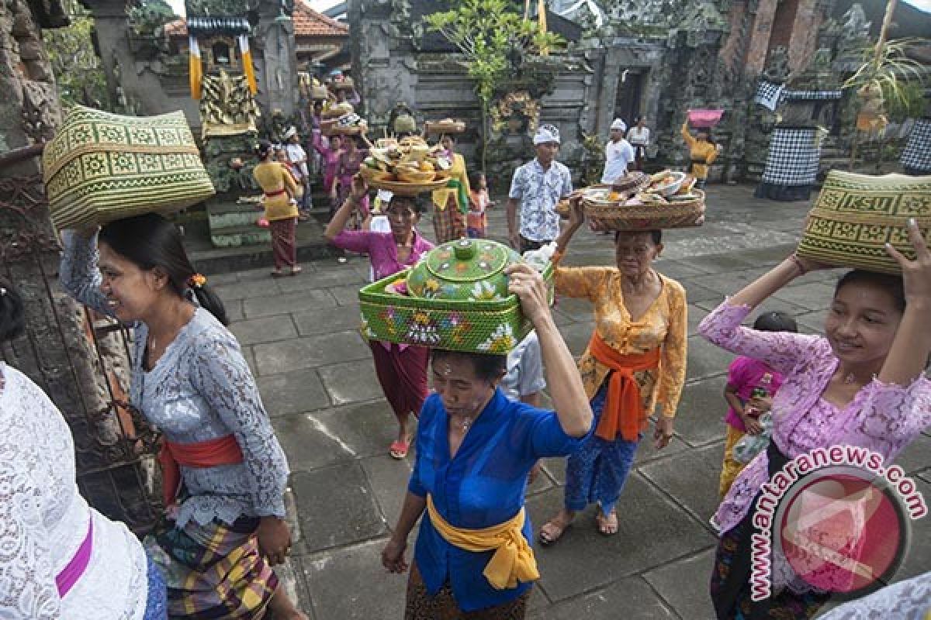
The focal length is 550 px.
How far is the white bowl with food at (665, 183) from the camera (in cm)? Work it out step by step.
Endpoints: (648, 190), (686, 175)
Physical size ≈ 19.4 cm
Size in the image = √((686 - 648)² + (190 - 175)²) = 41 px
Distance = focal length · physical size / size in the image = 550 · 19.4 / 41 = 260.2 cm
